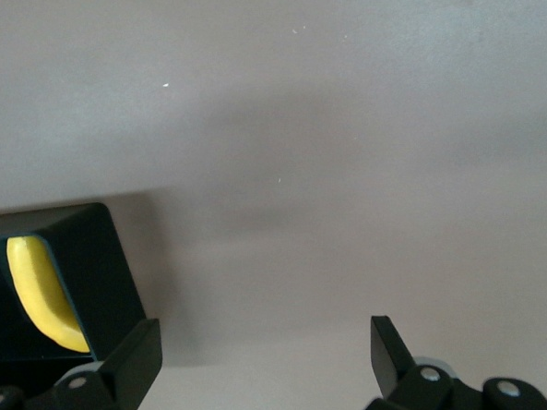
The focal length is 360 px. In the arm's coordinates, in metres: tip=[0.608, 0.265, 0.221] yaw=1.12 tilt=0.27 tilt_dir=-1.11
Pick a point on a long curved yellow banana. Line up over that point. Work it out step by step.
Long curved yellow banana: at (41, 296)
Where the gripper would land: (312, 182)
Error right in the image ≈ -0.321 m
Error up in the image ≈ -0.141 m
Image right, in the arm's axes = (cos(yaw), sin(yaw)) = (cos(1.12), sin(1.12)) = (0.436, 0.900)
Image up, in the arm's axes = (-sin(yaw), cos(yaw)) = (-0.900, 0.436)
Move = error right × image right + error up × image up = -0.321 × (0.436, 0.900) + (-0.141) × (-0.900, 0.436) = (-0.013, -0.350) m
Target = tip + move = (0.608, 0.265) + (-0.013, -0.350) = (0.595, -0.085) m
Distance to move = √((-0.013)² + (-0.350)²) = 0.350 m
Already lined up (within 0.02 m)? 0.350 ≥ 0.02, so no
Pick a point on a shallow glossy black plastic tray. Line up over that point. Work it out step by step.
Shallow glossy black plastic tray: at (103, 266)
Where the gripper would land: (312, 182)
Error right in the image ≈ -0.227 m
Error up in the image ≈ -0.091 m
Image right, in the arm's axes = (cos(yaw), sin(yaw)) = (cos(1.12), sin(1.12)) = (0.436, 0.900)
Image up, in the arm's axes = (-sin(yaw), cos(yaw)) = (-0.900, 0.436)
Move = error right × image right + error up × image up = -0.227 × (0.436, 0.900) + (-0.091) × (-0.900, 0.436) = (-0.017, -0.244) m
Target = tip + move = (0.608, 0.265) + (-0.017, -0.244) = (0.591, 0.021) m
Distance to move = √((-0.017)² + (-0.244)²) = 0.245 m
Already lined up (within 0.02 m)? 0.245 ≥ 0.02, so no
